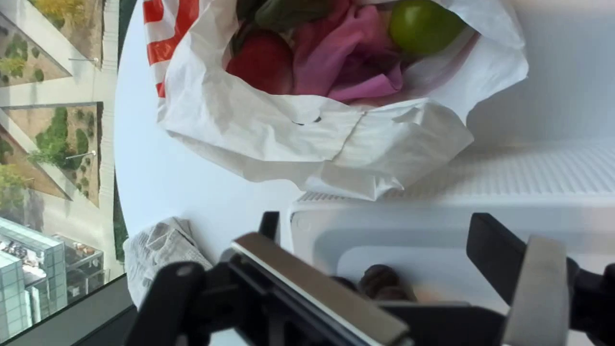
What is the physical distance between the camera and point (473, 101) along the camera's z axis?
0.306 meters

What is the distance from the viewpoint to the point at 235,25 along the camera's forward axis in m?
0.335

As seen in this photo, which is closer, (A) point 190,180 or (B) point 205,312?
(B) point 205,312

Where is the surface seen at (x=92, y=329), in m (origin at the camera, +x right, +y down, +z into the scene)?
(-0.777, 0.558, 1.271)

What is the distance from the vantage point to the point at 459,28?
32.7 centimetres

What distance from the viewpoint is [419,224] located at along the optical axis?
27.5cm

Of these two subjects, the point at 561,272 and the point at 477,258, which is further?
the point at 477,258

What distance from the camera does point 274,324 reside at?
0.317 ft

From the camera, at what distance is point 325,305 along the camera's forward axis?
0.083m

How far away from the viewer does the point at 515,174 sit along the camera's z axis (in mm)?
282

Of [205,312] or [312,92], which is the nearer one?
[205,312]

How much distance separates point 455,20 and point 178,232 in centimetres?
50.2

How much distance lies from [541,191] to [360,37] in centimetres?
21.4

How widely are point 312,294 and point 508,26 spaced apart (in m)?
0.297

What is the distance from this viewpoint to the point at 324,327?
0.260 ft

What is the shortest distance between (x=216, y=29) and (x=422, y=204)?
0.236m

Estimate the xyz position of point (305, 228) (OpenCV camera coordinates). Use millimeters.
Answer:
(-3, 48, 315)

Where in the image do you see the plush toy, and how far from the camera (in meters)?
(382, 280), 0.275 meters
